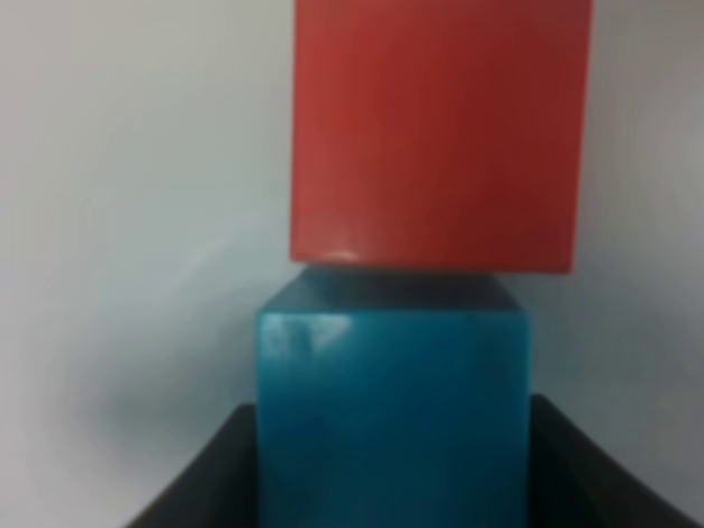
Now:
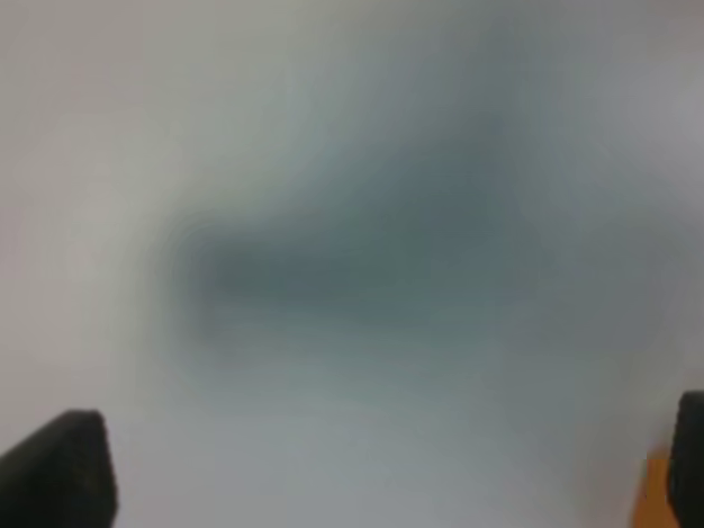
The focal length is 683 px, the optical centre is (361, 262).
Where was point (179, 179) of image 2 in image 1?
out of view
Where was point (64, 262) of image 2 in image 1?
out of view
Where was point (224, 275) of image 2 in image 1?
out of view
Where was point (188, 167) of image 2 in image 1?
out of view
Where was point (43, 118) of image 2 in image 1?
out of view
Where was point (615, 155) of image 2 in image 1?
out of view
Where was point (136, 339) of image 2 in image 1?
out of view
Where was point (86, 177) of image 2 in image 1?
out of view
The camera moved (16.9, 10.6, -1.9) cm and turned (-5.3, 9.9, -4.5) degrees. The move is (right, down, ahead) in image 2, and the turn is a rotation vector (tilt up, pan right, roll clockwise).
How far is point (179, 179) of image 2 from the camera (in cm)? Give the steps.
Same point in image 1: out of view, so can't triangulate
Estimated depth ≈ 18.3 cm
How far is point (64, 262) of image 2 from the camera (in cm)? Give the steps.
Same point in image 1: out of view, so can't triangulate
Estimated depth ≈ 18.4 cm
